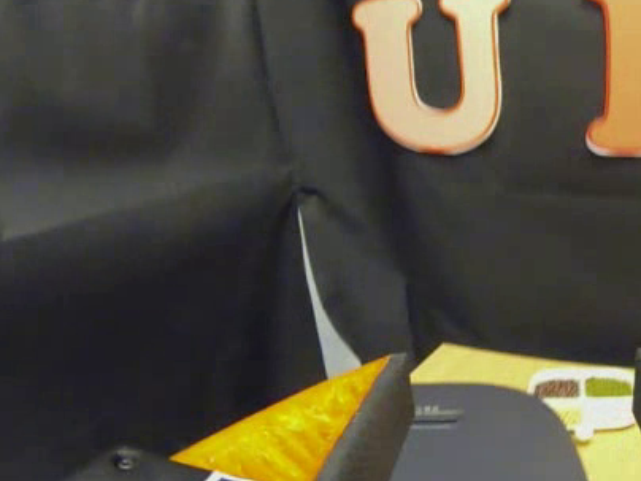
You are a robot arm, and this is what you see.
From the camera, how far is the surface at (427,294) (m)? 0.978 m.
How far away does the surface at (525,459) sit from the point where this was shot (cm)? 36.1 cm.
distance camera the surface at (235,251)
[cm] 103.2 cm.
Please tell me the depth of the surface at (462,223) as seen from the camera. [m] 0.847 m.
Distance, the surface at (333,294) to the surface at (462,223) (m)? 0.473 m.
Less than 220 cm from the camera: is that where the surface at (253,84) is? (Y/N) Y.
